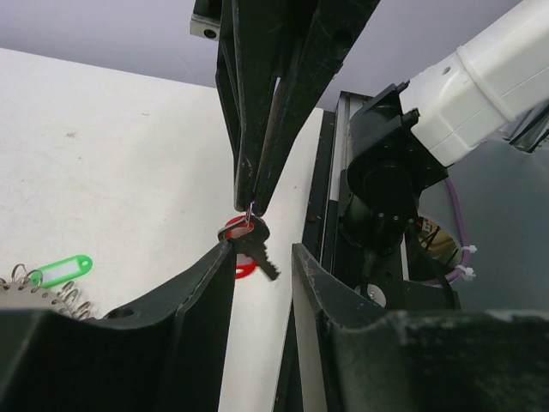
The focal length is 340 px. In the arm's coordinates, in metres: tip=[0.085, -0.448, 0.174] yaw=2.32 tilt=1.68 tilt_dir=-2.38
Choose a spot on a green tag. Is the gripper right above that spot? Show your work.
Green tag: pixel (63, 270)
Spot straight below the gripper: (242, 375)
Error right in the picture ~ -0.168 m
Error up in the picture ~ 0.078 m
Picture right, in the arm's axes = (cos(yaw), sin(yaw)) = (cos(2.32), sin(2.32)) = (-0.681, 0.732)
Picture up, in the arm's axes = (-sin(yaw), cos(yaw)) = (-0.732, -0.681)
Move = error right * picture right + error up * picture up = -0.168 * (-0.681, 0.732) + 0.078 * (-0.732, -0.681) = (0.057, -0.176) m
New position = tip + move = (0.085, -0.448) + (0.057, -0.176) = (0.142, -0.624) m
Length of the move = sqrt(0.057**2 + (-0.176)**2) = 0.185 m
Lined up (within 0.02 m)? 0.185 >= 0.02, so no
